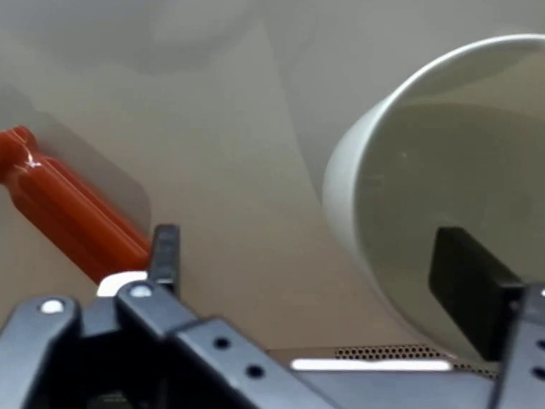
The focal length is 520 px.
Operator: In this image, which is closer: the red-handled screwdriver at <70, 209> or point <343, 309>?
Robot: red-handled screwdriver at <70, 209>
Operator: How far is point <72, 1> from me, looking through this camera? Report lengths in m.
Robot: 0.250
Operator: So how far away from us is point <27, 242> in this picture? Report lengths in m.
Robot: 0.257
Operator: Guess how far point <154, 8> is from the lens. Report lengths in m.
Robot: 0.252
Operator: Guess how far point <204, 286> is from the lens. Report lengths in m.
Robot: 0.259
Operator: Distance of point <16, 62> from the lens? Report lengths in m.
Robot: 0.250
